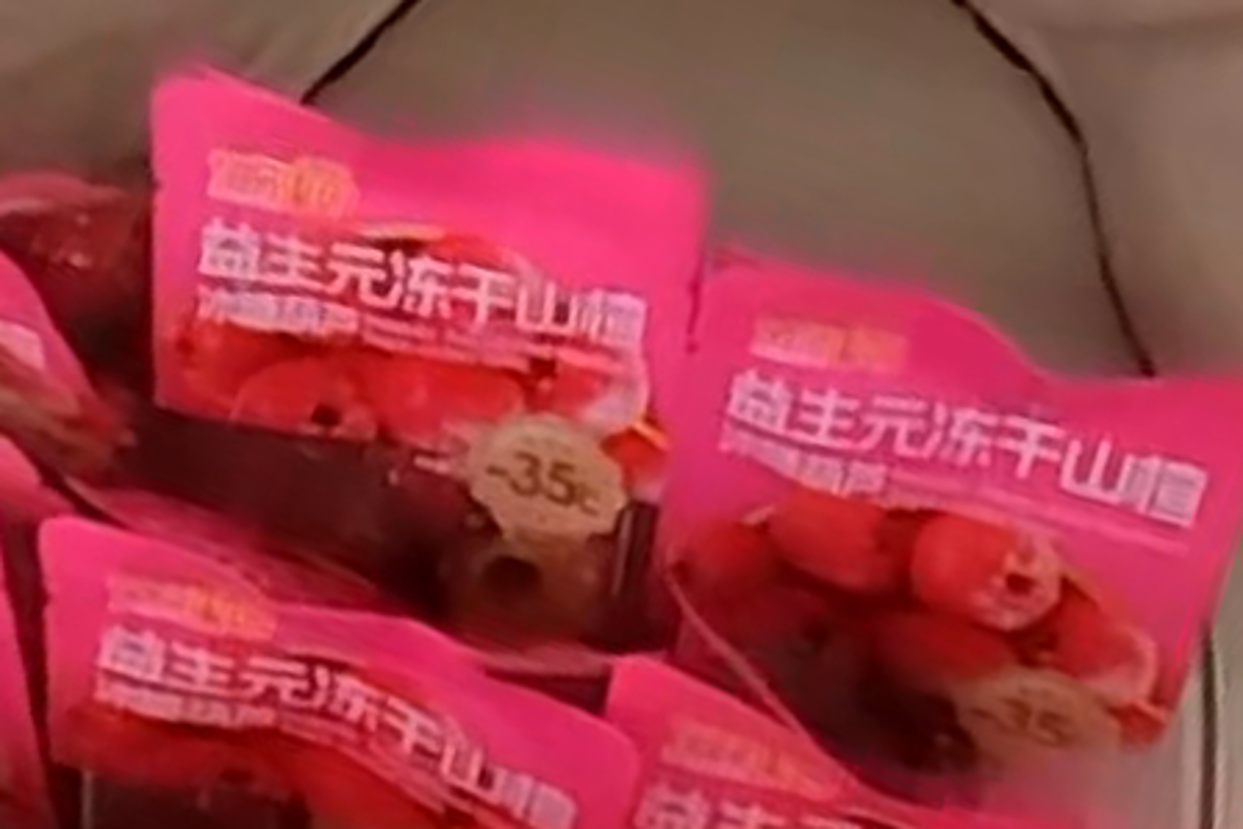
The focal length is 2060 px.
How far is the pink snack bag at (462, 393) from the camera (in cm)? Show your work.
Opposite edges: (476, 140), (480, 642)
Real size: about 7.7 cm
Apparent size = sqrt((480 - 476)^2 + (642 - 140)^2) = 502 px
Depth = focal length * real size / apparent size = 2060 * 7.7 / 502 = 31.6 cm
